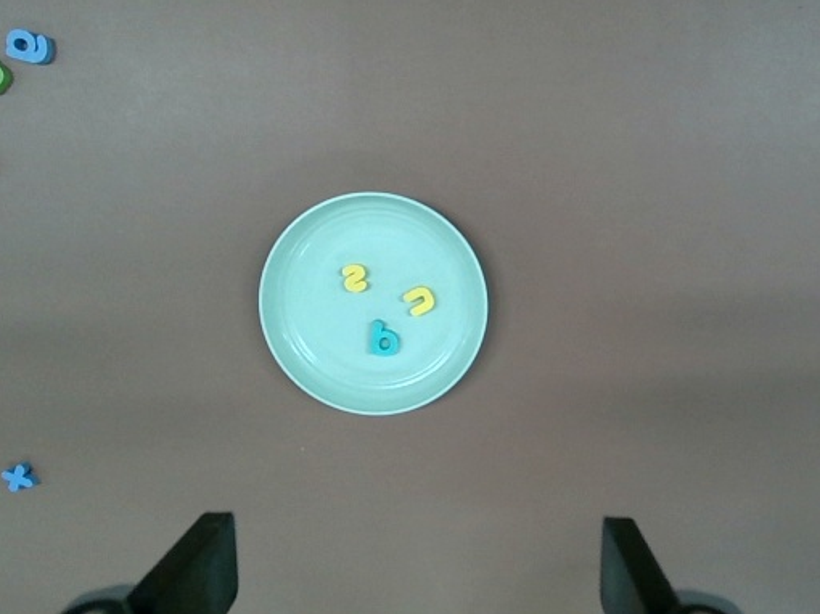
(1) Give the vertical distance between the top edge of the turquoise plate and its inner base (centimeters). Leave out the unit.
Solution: 1.6
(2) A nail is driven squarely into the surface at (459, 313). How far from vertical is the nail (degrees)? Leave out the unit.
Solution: 18
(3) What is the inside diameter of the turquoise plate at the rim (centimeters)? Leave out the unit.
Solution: 18.7
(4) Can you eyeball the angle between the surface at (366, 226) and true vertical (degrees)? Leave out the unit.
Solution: 80
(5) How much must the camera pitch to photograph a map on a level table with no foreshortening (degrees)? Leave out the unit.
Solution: 14
